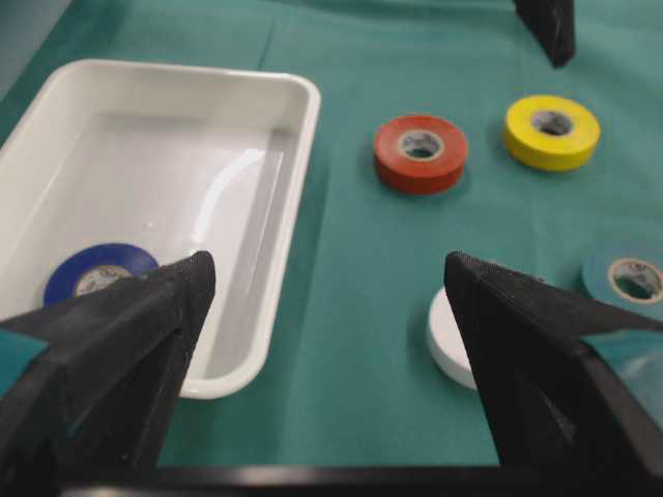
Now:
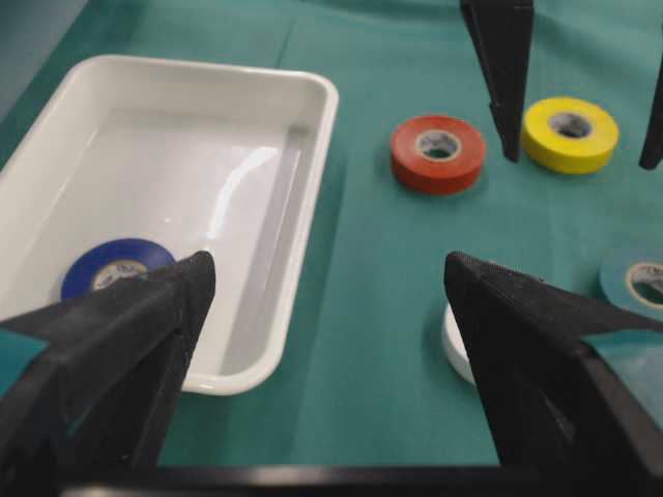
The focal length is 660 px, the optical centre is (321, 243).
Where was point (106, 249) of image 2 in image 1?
[88, 254]
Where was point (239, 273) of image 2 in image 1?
[224, 276]
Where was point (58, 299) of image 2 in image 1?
[41, 305]
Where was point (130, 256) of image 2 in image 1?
[113, 261]
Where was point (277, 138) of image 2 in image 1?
[259, 140]
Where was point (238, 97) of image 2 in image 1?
[221, 100]
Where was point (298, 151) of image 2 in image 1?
[281, 152]
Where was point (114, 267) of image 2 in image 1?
[97, 273]
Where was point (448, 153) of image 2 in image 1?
[430, 153]
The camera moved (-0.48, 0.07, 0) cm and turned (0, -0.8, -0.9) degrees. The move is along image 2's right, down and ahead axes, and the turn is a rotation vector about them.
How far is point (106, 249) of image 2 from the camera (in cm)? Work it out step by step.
Same point in image 1: (88, 254)
Lens distortion: small
Without the rotation = (88, 254) rotated by (0, 0.8, 0.9) degrees = (98, 250)
Parallax in x = 98 - 106 = -8 px, too small to triangulate
Estimated depth ≈ 44.6 cm
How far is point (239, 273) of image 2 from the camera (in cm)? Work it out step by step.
Same point in image 1: (224, 276)
Lens distortion: small
Without the rotation = (224, 276) rotated by (0, 0.8, 0.9) degrees = (233, 274)
Parallax in x = 233 - 239 = -6 px, too small to triangulate
Estimated depth ≈ 46.1 cm
